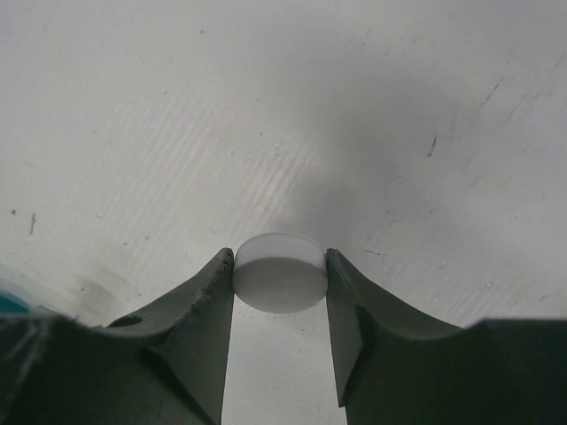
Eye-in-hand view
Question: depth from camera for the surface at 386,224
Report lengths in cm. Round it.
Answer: 20

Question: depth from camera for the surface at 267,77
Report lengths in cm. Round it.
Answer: 20

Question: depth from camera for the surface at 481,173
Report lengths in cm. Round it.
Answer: 19

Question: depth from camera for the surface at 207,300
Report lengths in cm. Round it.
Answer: 9

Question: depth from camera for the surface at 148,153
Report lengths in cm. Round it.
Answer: 22

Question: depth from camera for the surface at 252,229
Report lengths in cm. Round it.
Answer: 21

